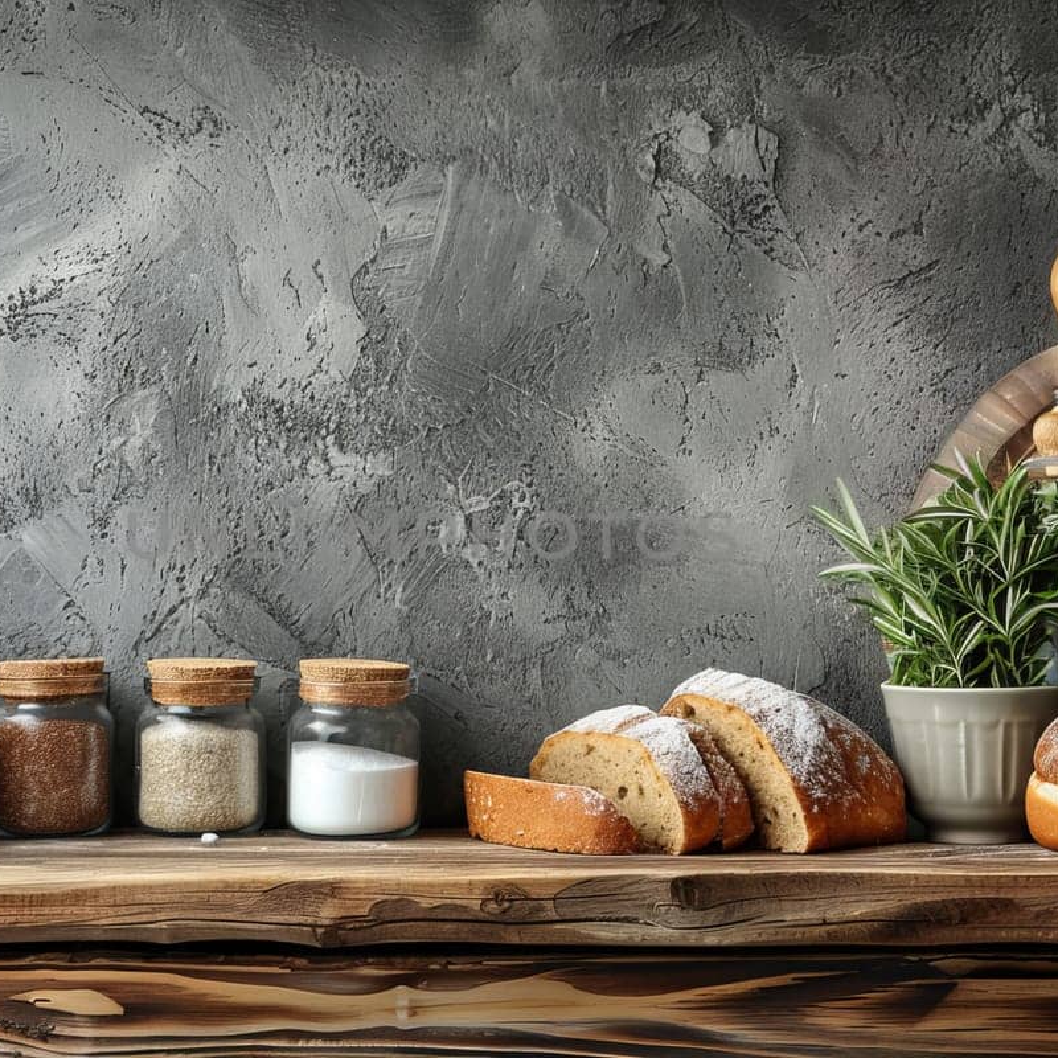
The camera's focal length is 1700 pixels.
Prompt: Quick check: the bread slice at column 798, row 762 wider than 0.049 metres? Answer yes or no.
Response: Yes

Prompt: Camera-to-bread slice at column 798, row 762 range?
Response: I'd estimate 0.91 metres.

Prompt: Can u tell how long the bread slice at column 798, row 762 is
Response: It's about 0.14 metres long.

